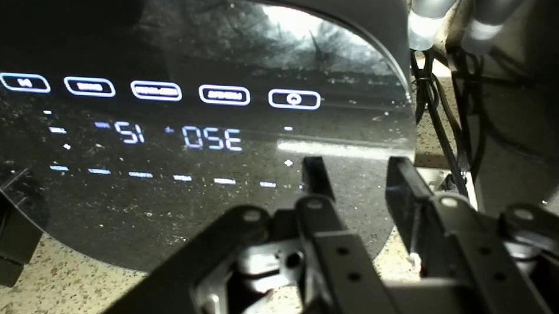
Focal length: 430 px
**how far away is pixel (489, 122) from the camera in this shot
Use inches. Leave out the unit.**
15.2

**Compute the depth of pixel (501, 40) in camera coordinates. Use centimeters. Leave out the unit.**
40.9

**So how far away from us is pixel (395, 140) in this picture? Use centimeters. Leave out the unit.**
21.2

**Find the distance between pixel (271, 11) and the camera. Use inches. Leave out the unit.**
6.5

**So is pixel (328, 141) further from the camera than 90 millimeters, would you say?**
yes

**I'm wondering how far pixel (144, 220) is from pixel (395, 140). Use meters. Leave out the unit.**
0.180

